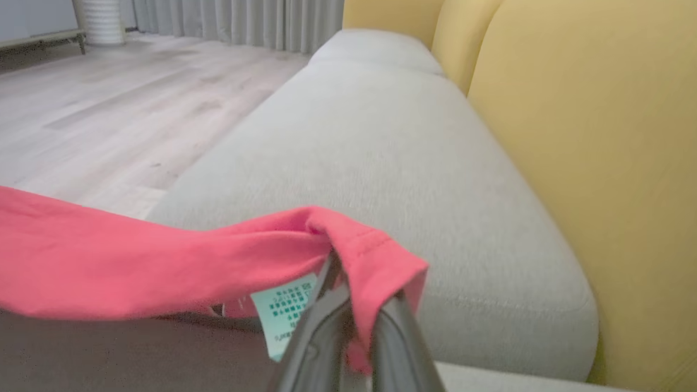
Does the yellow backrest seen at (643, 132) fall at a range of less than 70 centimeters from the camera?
yes

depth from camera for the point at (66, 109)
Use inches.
60.3 inches

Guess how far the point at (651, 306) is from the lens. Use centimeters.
34.0 centimeters

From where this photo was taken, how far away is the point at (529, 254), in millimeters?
396 millimeters

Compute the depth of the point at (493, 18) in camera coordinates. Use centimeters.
113.6 centimeters

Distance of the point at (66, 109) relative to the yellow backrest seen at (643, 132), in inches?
77.5 inches

